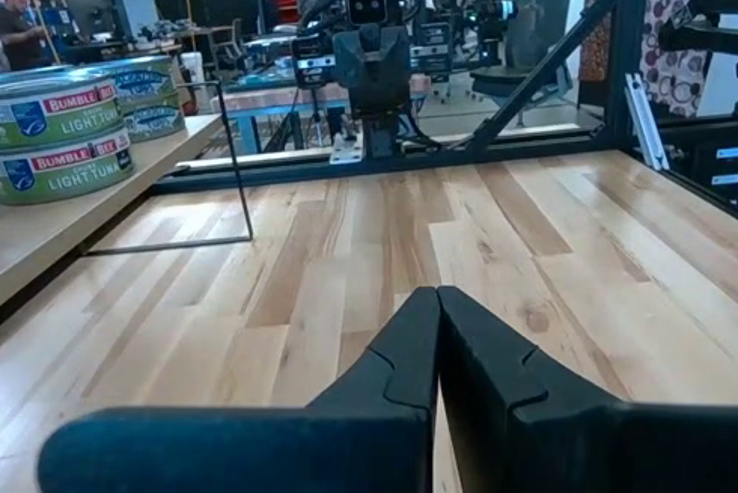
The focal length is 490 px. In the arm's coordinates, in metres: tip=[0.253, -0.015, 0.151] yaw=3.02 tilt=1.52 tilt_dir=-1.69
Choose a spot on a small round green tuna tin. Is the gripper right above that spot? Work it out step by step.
Small round green tuna tin: pixel (33, 113)
Where the gripper would land: below the image
Error right in the image ≈ -0.208 m
Error up in the image ≈ 0.175 m
Image right, in the arm's axes = (cos(yaw), sin(yaw)) = (cos(3.02), sin(3.02)) = (-0.993, 0.121)
Image up, in the arm's axes = (-sin(yaw), cos(yaw)) = (-0.121, -0.993)
Move = error right * image right + error up * image up = -0.208 * (-0.993, 0.121) + 0.175 * (-0.121, -0.993) = (0.185, -0.199) m
Target = tip + move = (0.253, -0.015) + (0.185, -0.199) = (0.438, -0.214) m
Length of the move = sqrt(0.185^2 + (-0.199)^2) = 0.272 m
Lined up (within 0.02 m)? 0.272 >= 0.02, so no
